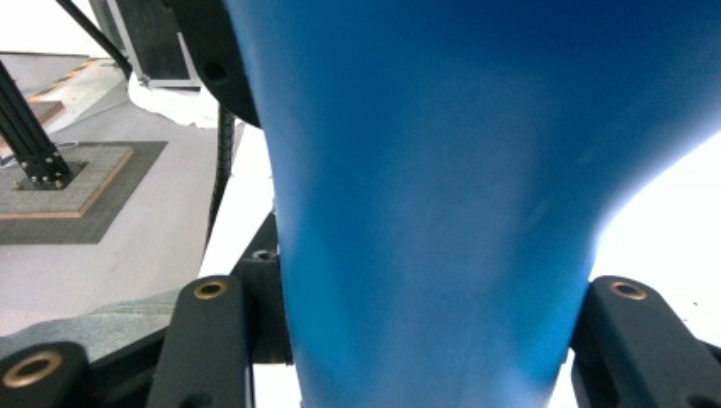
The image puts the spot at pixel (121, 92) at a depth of 208.2 cm.
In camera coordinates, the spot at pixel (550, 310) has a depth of 6.2 cm.
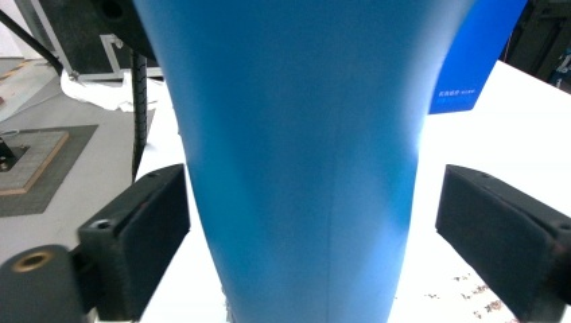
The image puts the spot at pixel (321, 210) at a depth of 7.0 cm.
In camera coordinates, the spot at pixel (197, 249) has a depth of 21.0 cm.
